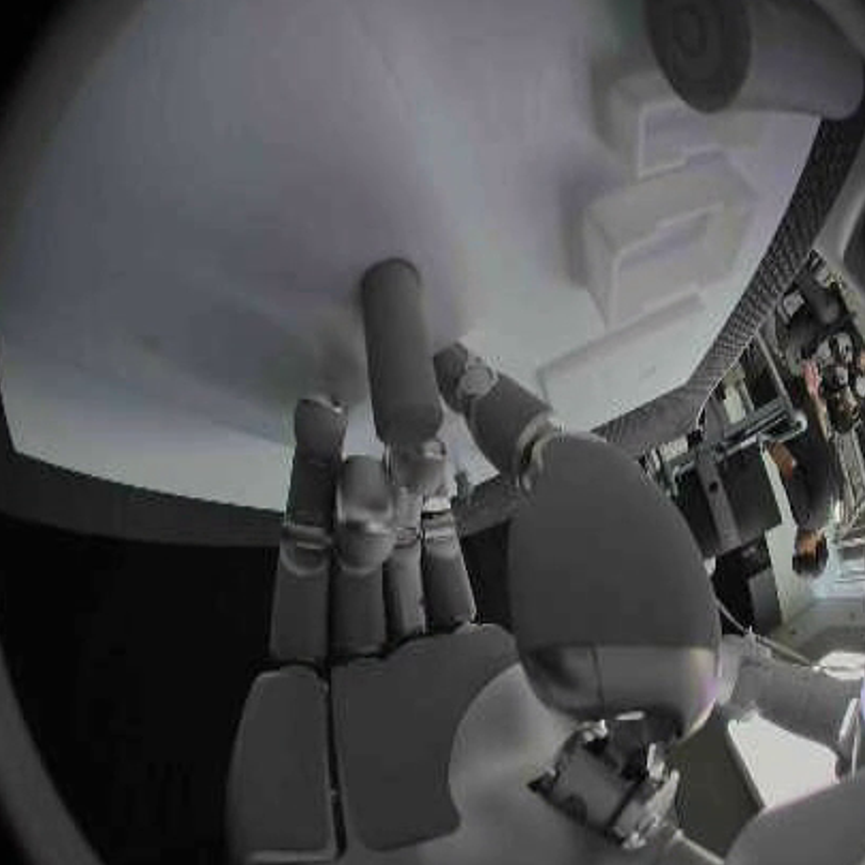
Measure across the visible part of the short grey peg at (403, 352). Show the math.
Real span: about 1.4 cm
Endpoints: (368, 358), (429, 348)
Span in the image = sqrt((429 - 368)^2 + (358 - 348)^2) = 62 px
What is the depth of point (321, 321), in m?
0.07
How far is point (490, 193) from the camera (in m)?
0.06
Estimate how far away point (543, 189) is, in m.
0.07
